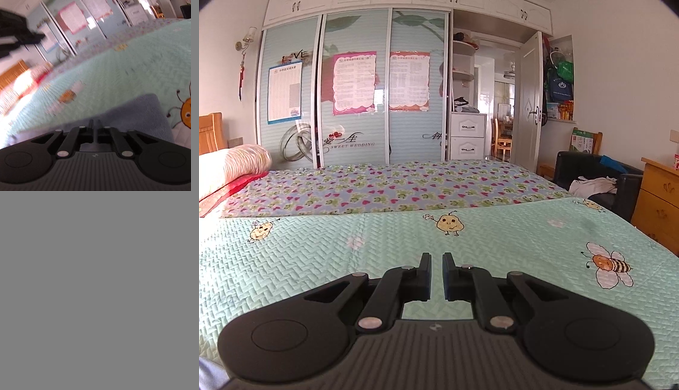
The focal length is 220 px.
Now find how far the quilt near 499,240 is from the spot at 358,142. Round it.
Approximately 1.9m.

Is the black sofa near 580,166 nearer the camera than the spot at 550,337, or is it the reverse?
The spot at 550,337.

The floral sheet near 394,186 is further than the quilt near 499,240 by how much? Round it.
Approximately 0.4m.

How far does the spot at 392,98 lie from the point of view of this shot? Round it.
Approximately 1.9m.

